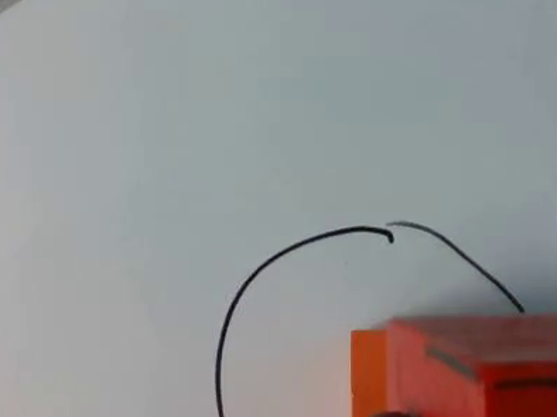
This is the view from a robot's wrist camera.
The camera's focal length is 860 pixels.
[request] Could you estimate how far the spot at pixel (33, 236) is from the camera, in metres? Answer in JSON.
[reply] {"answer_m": 0.301}
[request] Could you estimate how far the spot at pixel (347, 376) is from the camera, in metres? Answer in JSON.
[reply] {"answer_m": 0.279}
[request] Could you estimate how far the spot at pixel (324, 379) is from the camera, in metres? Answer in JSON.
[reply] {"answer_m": 0.280}
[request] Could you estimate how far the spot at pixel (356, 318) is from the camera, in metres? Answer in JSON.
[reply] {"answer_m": 0.283}
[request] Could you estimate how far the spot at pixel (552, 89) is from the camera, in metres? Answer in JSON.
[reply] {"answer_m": 0.295}
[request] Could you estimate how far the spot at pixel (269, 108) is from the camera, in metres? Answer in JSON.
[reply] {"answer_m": 0.303}
